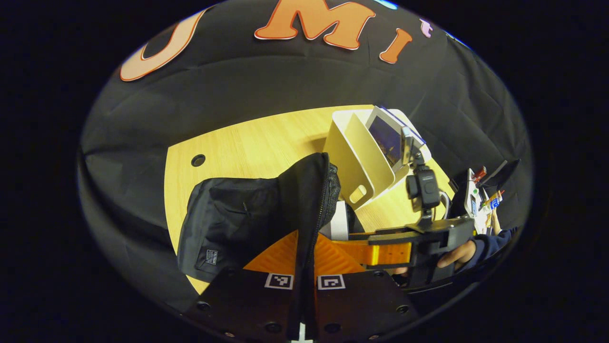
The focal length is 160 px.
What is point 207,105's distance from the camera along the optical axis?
0.372 meters

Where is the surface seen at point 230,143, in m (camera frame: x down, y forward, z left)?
(-0.125, 0.491, 0.258)

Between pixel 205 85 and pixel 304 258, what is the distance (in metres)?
0.503

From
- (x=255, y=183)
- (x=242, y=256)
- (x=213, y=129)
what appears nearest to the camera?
(x=242, y=256)

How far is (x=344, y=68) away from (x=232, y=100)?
435 millimetres

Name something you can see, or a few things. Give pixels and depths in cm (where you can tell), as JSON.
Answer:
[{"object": "tabletop", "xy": [257, 143], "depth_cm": 50.6}, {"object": "bag", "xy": [247, 209], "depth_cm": 32.7}, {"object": "rack", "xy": [361, 157]}]

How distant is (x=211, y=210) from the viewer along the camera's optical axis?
0.298m

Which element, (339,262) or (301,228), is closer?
(339,262)

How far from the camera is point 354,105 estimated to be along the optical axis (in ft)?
2.336

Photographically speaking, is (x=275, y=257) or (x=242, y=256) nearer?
(x=275, y=257)

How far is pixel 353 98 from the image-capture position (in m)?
0.653

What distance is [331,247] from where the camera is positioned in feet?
0.347

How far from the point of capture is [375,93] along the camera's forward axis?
0.615 metres

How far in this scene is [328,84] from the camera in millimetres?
508

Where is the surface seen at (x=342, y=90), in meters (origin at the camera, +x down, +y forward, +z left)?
(-0.428, 0.574, -0.178)

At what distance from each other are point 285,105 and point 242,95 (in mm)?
195

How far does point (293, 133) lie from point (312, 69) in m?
0.285

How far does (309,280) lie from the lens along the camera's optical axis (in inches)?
2.73
